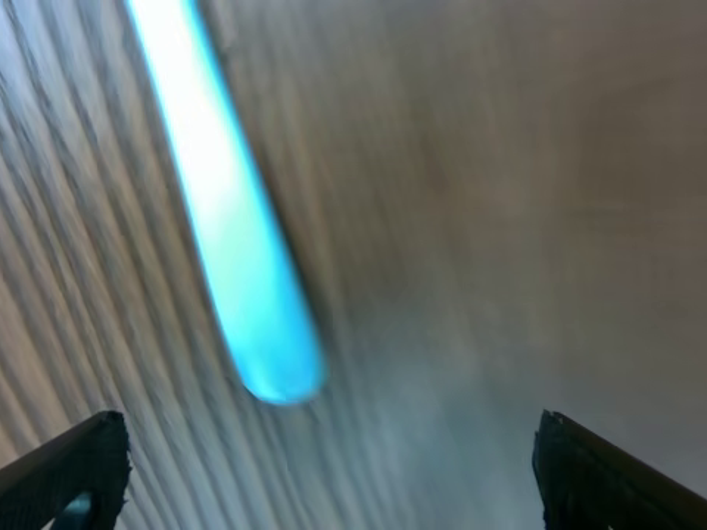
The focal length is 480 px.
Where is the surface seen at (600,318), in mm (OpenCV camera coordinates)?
(66, 14, 130)

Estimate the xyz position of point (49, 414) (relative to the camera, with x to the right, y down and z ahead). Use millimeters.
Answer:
(-82, 40, 125)

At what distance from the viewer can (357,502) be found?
0.480 feet

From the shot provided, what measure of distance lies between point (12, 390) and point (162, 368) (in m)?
0.040

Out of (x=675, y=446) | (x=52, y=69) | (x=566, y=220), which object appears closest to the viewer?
(x=52, y=69)

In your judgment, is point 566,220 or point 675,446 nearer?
point 566,220

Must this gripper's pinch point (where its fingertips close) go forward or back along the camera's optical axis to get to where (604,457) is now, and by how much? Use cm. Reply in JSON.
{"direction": "back", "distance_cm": 2.0}

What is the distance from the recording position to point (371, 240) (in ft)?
0.379

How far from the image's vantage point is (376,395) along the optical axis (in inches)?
5.20

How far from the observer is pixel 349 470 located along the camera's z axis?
5.56 inches

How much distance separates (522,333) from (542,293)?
0.012 meters

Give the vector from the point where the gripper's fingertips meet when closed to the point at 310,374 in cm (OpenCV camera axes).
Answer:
(-0.7, -0.5, 3.2)

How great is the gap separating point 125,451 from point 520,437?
10.8 cm

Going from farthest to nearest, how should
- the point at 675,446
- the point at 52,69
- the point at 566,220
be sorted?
the point at 675,446
the point at 566,220
the point at 52,69

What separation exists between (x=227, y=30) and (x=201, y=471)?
11.7 centimetres

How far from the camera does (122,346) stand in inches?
4.72

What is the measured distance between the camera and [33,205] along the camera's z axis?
0.105 meters

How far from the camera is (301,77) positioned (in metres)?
0.101

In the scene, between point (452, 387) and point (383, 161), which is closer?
point (383, 161)

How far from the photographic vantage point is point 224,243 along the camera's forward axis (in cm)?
11.1

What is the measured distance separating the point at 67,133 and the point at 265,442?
0.094 metres

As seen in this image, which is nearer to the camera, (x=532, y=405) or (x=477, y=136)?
(x=477, y=136)

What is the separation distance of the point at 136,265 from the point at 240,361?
35 mm

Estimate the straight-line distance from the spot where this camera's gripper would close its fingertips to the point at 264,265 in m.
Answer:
0.042

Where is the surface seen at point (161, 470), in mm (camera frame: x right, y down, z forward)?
(-56, 59, 135)

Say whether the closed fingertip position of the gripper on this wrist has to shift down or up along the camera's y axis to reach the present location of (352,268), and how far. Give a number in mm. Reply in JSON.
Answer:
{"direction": "up", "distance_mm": 33}

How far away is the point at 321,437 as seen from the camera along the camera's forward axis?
0.136 meters
